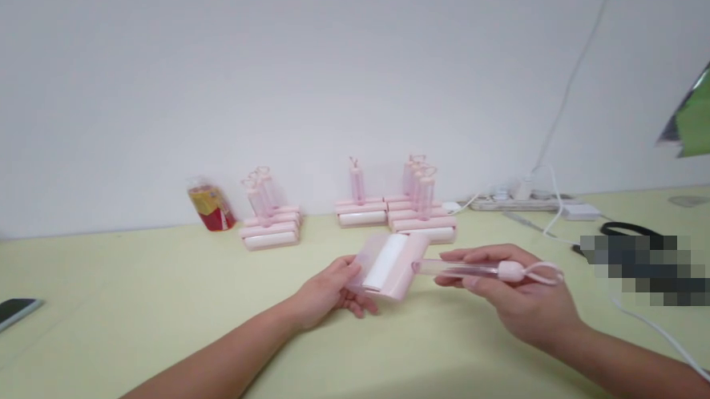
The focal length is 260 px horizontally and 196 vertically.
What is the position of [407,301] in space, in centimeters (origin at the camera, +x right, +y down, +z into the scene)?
(7.6, 19.4, 35.3)

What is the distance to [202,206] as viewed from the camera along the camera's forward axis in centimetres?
61.0

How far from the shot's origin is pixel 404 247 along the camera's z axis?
12.79 inches

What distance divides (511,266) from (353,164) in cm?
40.9

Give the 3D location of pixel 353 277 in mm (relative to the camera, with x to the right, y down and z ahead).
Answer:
(-2, 129, 310)

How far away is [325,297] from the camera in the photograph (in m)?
0.28

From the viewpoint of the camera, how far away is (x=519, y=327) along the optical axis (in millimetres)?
202

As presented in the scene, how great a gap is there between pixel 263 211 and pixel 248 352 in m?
0.35

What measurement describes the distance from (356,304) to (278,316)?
0.12 meters

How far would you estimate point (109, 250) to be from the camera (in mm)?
538

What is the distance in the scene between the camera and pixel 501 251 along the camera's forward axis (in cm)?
24.2

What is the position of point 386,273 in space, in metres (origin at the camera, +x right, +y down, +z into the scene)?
(0.037, 0.117, 0.300)

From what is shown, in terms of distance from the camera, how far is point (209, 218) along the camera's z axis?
2.070ft

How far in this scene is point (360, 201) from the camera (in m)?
0.61

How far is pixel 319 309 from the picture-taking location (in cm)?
27.8
